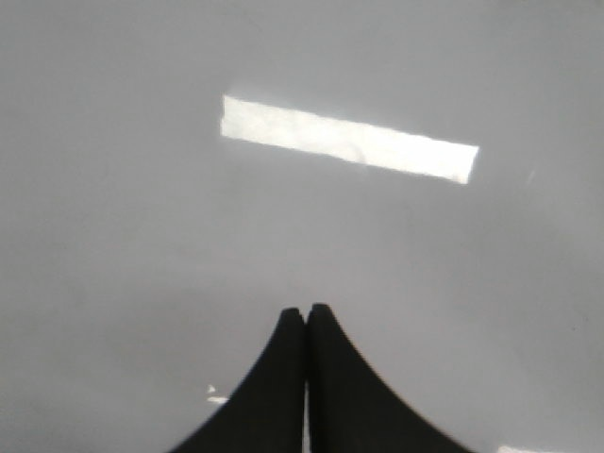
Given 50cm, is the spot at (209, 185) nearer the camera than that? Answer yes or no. yes
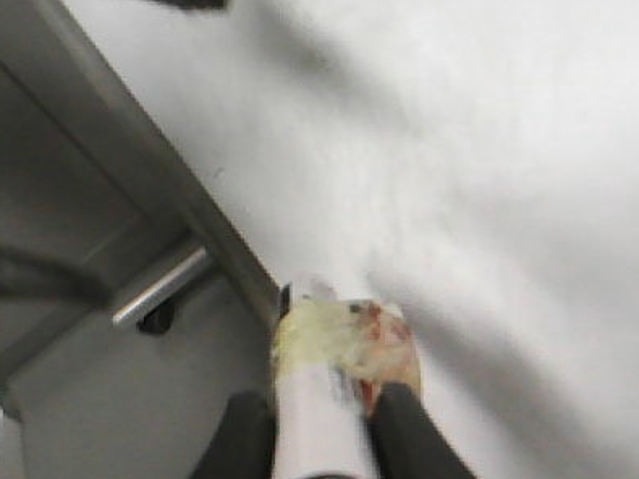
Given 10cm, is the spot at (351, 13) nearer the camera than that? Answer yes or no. no
